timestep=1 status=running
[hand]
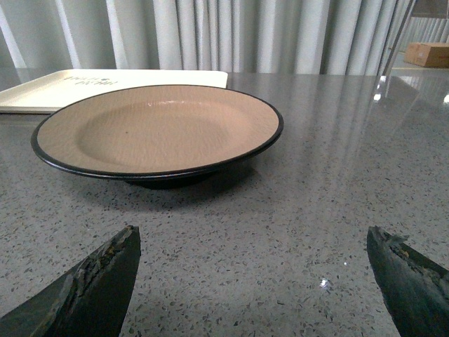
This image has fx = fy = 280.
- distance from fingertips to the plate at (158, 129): 240 millimetres
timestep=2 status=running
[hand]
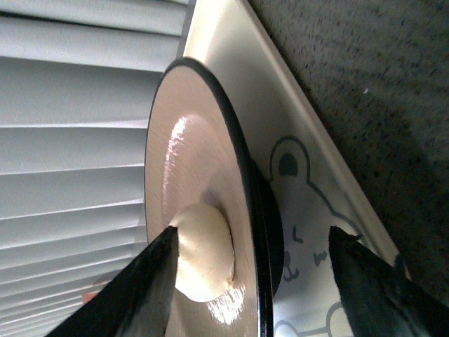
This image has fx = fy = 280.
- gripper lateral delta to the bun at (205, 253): Left 19 millimetres
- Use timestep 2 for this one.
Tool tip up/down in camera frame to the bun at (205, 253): Down
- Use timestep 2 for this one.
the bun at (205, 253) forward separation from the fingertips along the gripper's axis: 33 millimetres
